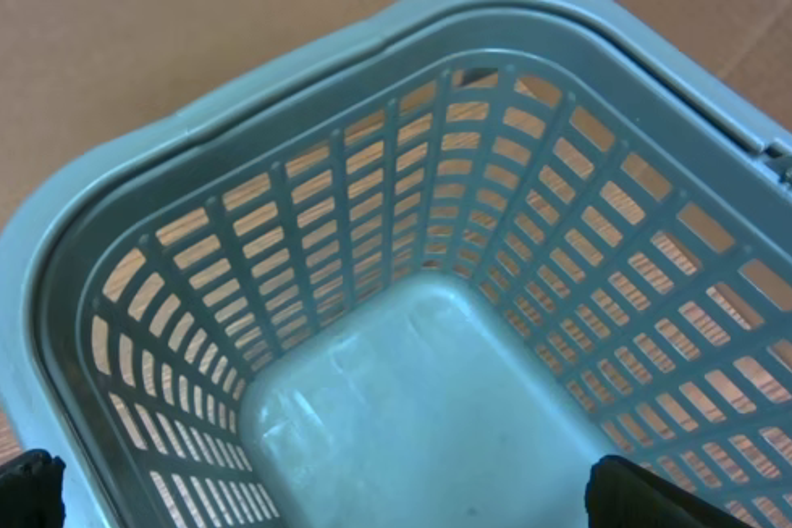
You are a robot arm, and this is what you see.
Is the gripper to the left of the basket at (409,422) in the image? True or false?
True

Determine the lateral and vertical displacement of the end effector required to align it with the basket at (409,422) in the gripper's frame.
Right by 54 millimeters; down by 191 millimeters

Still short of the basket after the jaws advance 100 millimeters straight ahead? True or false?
True

